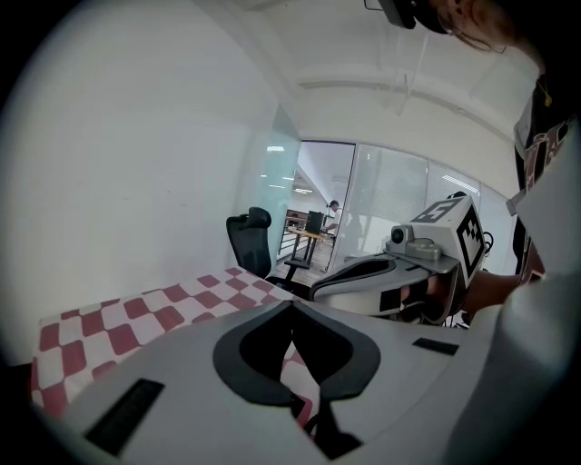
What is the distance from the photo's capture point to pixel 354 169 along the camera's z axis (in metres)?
1.732

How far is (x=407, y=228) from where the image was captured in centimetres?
12.6

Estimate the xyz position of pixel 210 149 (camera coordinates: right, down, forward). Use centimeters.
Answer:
(-60.0, -63.6, 84.8)

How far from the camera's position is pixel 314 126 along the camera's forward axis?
5.937 ft

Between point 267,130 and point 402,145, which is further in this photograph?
point 402,145

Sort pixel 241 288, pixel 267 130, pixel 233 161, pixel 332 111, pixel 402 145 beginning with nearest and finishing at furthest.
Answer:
pixel 241 288, pixel 233 161, pixel 267 130, pixel 402 145, pixel 332 111

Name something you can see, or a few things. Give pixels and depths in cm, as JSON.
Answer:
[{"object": "black office chair", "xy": [250, 237], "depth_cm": 106.2}]

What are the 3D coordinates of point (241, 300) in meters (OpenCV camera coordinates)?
(-0.167, 0.231, 0.435)

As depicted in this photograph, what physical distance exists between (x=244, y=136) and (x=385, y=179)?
1.849m

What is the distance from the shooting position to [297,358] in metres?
0.261

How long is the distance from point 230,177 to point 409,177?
228.7 centimetres

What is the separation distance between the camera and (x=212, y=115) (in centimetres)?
74.1

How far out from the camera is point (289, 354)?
10.46 inches

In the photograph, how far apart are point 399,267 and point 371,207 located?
199.2cm

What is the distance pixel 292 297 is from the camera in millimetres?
520

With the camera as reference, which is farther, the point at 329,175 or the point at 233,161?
the point at 329,175

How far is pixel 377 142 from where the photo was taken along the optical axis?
1.561 metres

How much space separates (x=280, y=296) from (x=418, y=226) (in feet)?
1.643
